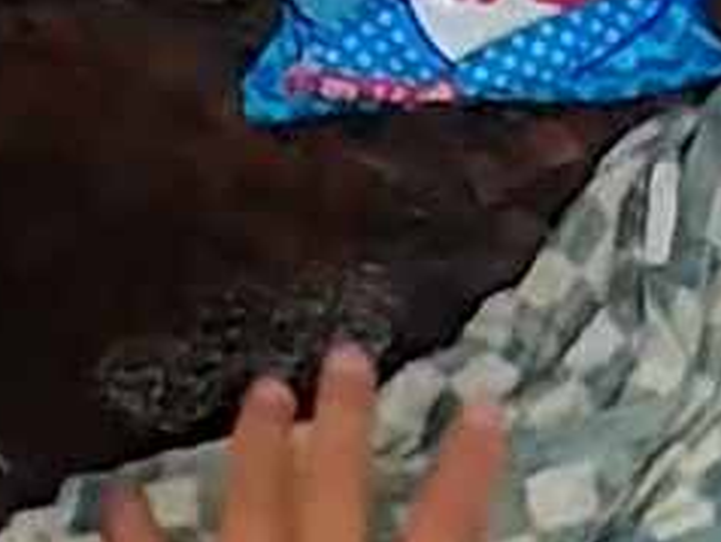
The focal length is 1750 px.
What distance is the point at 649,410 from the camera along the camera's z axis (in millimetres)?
538

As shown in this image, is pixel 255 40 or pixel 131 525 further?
pixel 255 40

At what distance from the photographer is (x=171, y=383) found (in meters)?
0.54

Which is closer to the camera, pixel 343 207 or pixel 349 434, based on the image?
pixel 349 434

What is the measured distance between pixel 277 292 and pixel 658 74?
15.2 centimetres

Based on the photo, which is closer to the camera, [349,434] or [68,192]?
[349,434]

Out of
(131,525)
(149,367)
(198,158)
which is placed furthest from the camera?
(198,158)

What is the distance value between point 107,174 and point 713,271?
0.21 m

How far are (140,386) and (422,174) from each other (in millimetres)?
122

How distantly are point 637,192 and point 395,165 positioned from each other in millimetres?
83

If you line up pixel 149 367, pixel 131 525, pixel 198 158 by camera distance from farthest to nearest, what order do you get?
1. pixel 198 158
2. pixel 149 367
3. pixel 131 525

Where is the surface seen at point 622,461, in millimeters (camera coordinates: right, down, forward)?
(80, 58, 530)

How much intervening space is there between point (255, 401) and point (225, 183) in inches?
4.72

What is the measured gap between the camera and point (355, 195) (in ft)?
1.94

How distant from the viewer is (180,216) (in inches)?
23.59

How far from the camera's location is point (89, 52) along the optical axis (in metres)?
0.63

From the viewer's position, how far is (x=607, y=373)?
1.787 ft

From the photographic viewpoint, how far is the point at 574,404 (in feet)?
1.77

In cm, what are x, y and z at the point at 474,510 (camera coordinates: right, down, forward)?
(3.0, 6.3, 45.9)

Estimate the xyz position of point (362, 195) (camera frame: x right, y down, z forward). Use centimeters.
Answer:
(0.1, -2.5, 59.0)

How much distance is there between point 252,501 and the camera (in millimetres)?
464

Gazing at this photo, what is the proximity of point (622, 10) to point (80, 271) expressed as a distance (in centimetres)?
20.4

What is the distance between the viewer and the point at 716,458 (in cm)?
53.8
